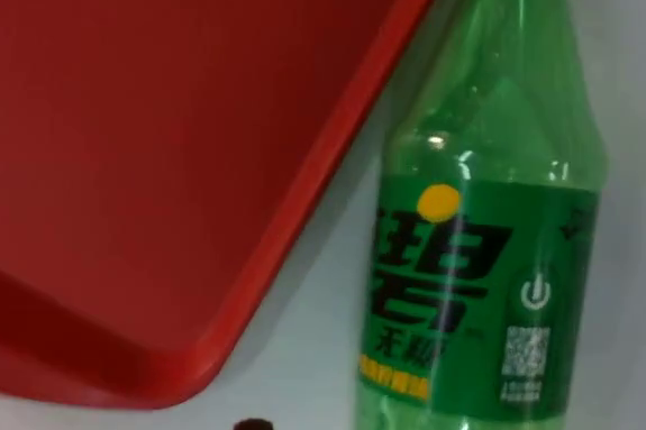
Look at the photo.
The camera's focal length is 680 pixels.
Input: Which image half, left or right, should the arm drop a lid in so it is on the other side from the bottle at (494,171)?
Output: left
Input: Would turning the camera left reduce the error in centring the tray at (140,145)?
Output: yes
